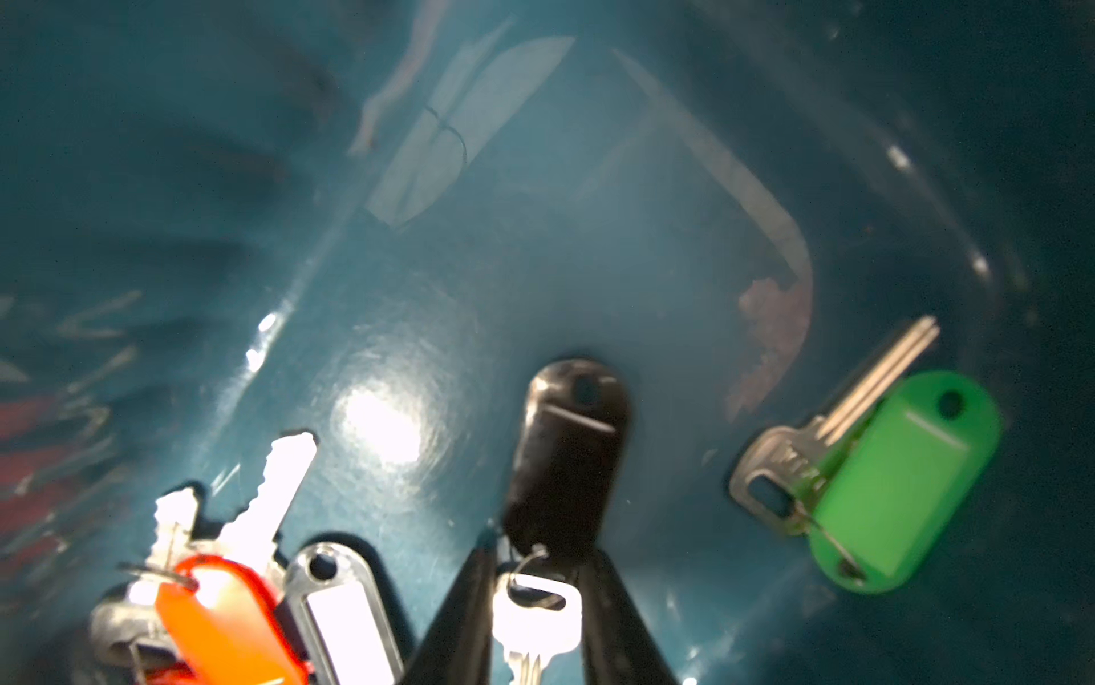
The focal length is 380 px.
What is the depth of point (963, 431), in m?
0.080
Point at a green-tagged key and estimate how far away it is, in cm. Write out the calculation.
Pixel: (921, 450)
Edges: (835, 581), (968, 379)
Apparent span = √((968 − 835)² + (581 − 379)²) = 242 px
Actual span ≈ 4.8 cm
Depth = focal length × actual span ÷ apparent span = 380 × 4.8 ÷ 242 = 7.5 cm
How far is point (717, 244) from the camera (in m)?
0.077
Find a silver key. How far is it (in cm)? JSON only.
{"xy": [538, 633], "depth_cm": 9.5}
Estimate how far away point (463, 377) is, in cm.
8.2
